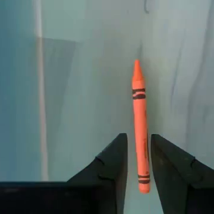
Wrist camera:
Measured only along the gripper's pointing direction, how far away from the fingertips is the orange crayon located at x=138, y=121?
0.7 inches
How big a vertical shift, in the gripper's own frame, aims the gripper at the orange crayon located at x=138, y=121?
up: 0.2 inches
